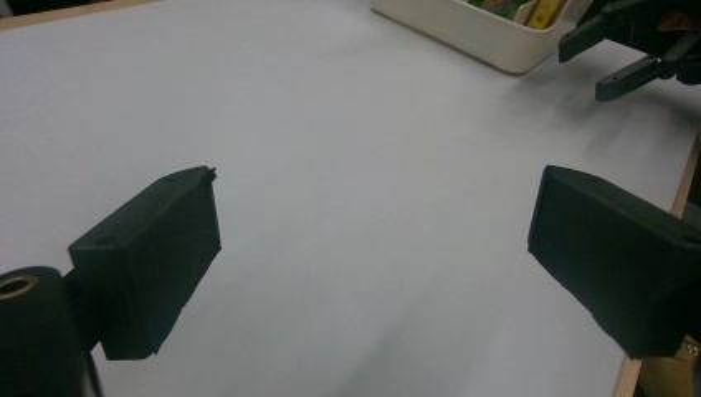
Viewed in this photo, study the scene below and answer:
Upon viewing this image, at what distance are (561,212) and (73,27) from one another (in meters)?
0.427

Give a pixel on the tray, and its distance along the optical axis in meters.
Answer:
(486, 37), 0.365 meters

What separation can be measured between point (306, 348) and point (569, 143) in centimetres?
27.8

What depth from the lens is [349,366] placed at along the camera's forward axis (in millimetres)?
159

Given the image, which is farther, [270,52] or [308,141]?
[270,52]

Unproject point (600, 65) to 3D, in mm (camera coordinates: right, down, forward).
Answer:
(306, -163, 434)

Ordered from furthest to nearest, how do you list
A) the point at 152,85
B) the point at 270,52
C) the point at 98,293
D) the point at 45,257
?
the point at 270,52 → the point at 152,85 → the point at 45,257 → the point at 98,293

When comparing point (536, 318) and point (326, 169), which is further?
point (326, 169)

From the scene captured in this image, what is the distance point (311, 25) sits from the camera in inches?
15.84

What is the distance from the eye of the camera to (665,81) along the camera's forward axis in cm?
42.0

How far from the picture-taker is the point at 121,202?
20.2cm

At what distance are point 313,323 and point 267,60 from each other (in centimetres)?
25.8

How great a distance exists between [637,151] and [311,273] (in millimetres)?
309

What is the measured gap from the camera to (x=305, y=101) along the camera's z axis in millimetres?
297

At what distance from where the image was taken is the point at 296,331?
166 mm

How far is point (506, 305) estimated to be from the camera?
0.190m

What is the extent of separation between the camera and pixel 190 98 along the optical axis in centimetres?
27.9

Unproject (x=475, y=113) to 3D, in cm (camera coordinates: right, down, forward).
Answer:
(11.1, -7.6, 31.9)
